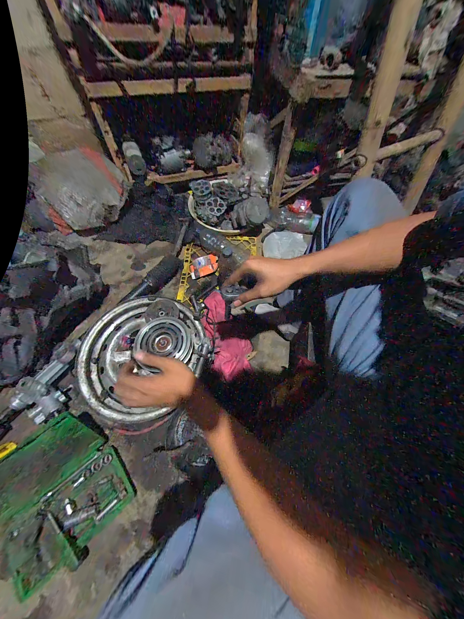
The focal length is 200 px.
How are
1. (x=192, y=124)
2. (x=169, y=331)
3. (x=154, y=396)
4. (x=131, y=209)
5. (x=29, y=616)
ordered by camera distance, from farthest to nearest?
1. (x=131, y=209)
2. (x=192, y=124)
3. (x=29, y=616)
4. (x=169, y=331)
5. (x=154, y=396)

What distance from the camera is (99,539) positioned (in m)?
0.512

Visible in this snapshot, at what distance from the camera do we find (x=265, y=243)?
0.968 metres

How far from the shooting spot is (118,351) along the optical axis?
0.575m

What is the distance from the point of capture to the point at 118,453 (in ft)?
1.901

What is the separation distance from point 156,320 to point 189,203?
2.709 ft

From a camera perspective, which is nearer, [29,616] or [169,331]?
[169,331]

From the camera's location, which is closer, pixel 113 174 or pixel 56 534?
pixel 56 534

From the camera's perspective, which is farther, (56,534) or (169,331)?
(56,534)

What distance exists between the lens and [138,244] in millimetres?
959

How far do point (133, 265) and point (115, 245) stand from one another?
0.157m

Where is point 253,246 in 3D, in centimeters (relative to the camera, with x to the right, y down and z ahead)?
(10.2, -30.6, 96.4)

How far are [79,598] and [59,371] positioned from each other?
56.0cm

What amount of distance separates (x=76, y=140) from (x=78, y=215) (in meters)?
0.317

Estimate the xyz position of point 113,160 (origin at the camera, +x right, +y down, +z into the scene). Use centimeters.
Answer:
(-49.5, -61.8, 82.8)

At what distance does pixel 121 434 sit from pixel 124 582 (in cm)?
47.8

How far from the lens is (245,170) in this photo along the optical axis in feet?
3.329

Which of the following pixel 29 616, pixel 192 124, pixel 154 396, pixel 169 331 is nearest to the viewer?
pixel 154 396

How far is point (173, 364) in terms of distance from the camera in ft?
1.171

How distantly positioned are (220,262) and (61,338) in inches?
24.69

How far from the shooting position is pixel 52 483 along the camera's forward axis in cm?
52.1

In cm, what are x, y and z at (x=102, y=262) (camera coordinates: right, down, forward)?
(-59.3, -21.7, 91.5)

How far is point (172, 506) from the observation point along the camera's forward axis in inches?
21.86
